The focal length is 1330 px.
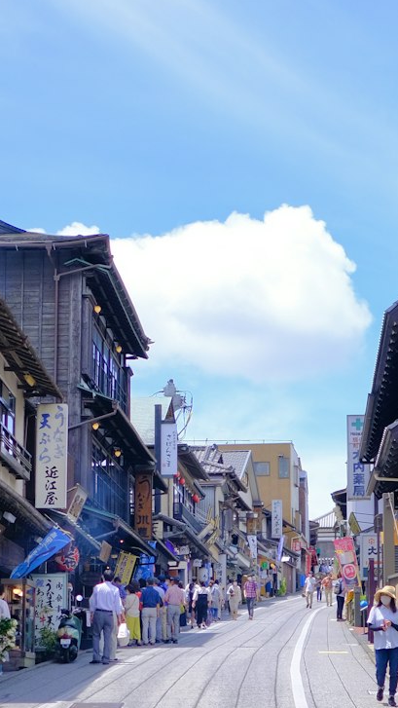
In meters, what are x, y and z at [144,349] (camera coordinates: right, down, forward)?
(-2.12, -0.15, 52.20)

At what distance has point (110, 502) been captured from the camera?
47115 mm

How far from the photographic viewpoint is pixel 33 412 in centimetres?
3597

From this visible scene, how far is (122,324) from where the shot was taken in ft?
158

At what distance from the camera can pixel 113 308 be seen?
4605 cm

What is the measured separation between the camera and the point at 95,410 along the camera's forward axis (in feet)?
138

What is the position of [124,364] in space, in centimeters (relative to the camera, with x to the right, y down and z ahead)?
(-288, 45, 5151)

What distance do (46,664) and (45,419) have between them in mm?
8630

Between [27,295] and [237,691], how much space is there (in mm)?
22040

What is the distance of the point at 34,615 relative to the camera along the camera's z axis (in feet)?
105

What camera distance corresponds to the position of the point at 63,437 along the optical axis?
35.8m

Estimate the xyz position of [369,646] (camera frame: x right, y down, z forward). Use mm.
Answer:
(4716, 8059, 36118)

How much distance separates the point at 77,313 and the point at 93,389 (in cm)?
249

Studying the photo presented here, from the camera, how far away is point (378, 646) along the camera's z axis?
1940 centimetres

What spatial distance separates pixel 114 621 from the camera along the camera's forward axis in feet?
91.7
